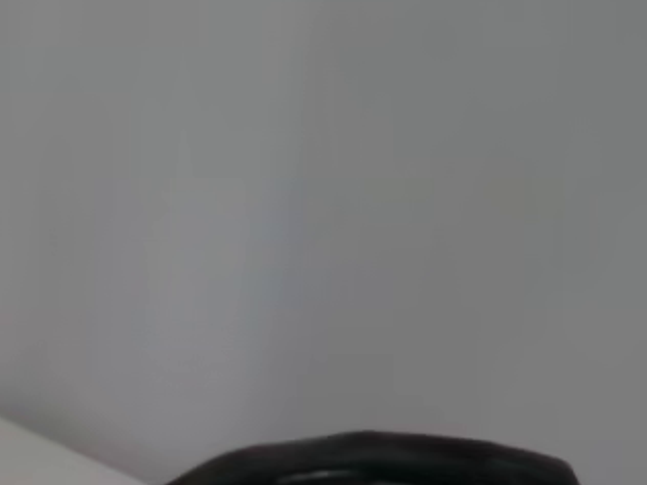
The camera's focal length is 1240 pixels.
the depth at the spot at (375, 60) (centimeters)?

Roughly 52.2 cm.

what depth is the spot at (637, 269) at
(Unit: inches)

18.0 in, roughly.

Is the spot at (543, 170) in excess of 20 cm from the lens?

yep

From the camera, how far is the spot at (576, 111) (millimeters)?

Its depth is about 465 mm.

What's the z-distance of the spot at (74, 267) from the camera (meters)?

Approximately 0.665 m.

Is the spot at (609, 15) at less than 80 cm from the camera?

yep

